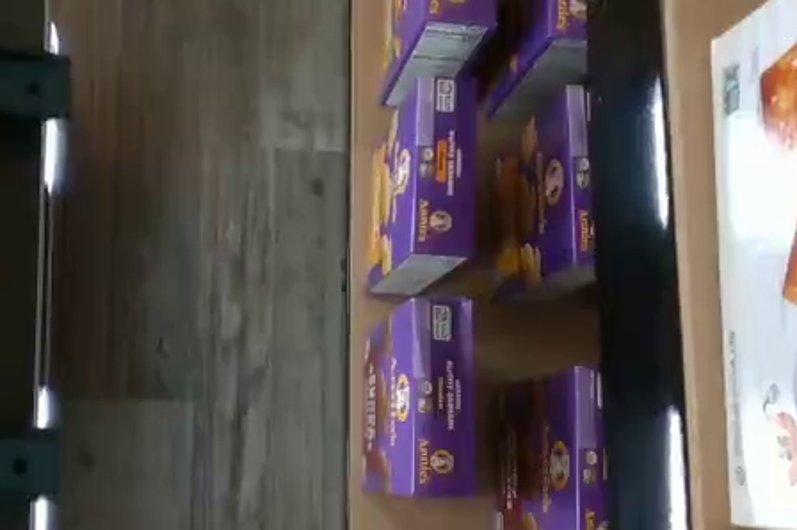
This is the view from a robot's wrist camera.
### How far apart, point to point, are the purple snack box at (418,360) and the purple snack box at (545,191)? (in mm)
About 190 millimeters apart.

